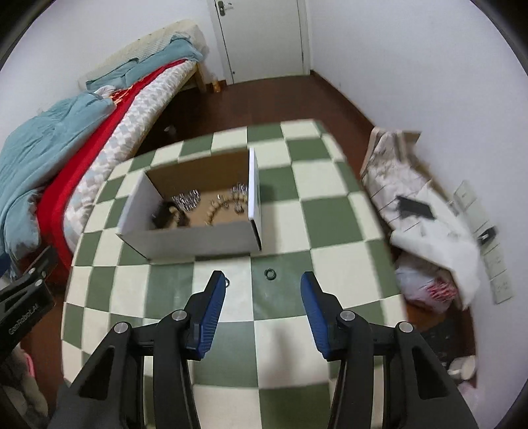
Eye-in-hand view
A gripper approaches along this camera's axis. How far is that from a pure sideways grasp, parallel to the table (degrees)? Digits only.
54
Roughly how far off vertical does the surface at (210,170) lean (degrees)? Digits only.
4
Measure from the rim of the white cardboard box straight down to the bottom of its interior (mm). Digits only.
69
